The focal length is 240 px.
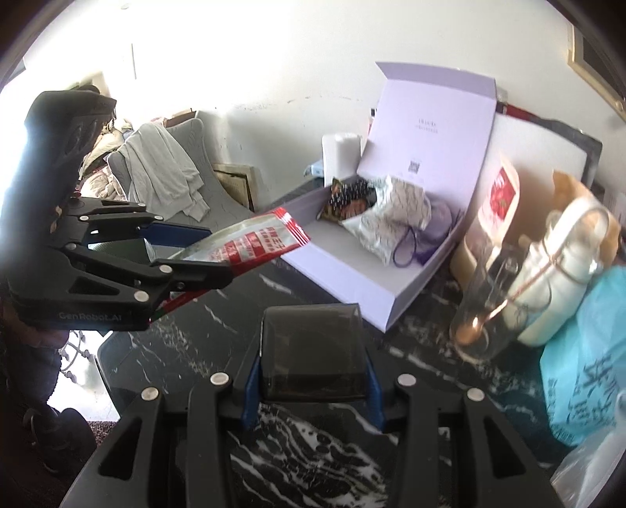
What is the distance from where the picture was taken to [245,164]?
963 mm

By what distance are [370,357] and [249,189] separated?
1.069 meters

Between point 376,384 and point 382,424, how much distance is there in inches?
0.61

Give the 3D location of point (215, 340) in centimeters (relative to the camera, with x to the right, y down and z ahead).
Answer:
(-11.5, 8.3, 26.4)

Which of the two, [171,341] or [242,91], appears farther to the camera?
[242,91]

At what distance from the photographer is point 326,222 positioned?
1.380ft

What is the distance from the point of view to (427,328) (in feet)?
0.845

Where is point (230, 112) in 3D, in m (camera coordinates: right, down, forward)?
(-0.343, -0.670, 0.817)

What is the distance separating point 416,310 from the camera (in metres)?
0.278

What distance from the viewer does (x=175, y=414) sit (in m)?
0.061

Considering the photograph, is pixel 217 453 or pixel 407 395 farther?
pixel 407 395

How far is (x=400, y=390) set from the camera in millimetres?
72

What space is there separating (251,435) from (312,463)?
0.207 feet

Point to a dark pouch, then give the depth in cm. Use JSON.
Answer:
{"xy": [313, 352], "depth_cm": 9.3}

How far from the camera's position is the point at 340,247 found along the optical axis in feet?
1.205

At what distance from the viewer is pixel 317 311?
0.102 meters

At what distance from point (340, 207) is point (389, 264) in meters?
0.122

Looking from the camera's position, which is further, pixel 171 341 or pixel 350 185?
pixel 350 185
